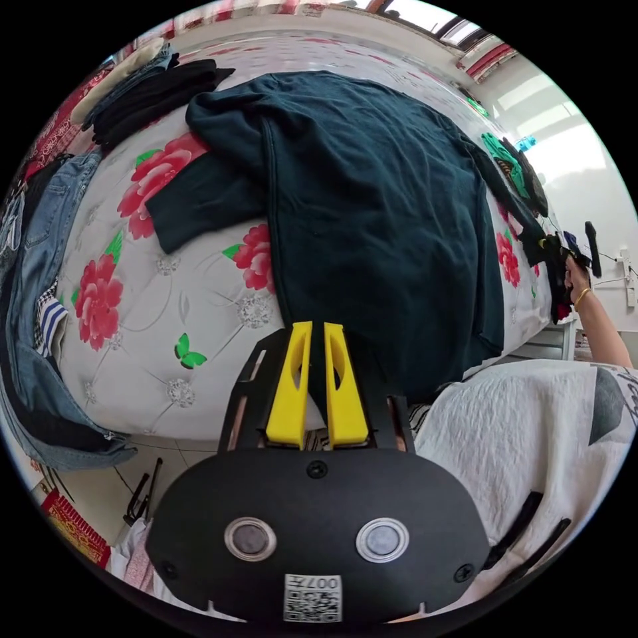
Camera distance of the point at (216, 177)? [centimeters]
About 15.8 cm.
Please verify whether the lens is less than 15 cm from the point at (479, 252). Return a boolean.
False
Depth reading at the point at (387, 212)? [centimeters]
About 19.5 cm.
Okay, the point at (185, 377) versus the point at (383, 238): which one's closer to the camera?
The point at (185, 377).
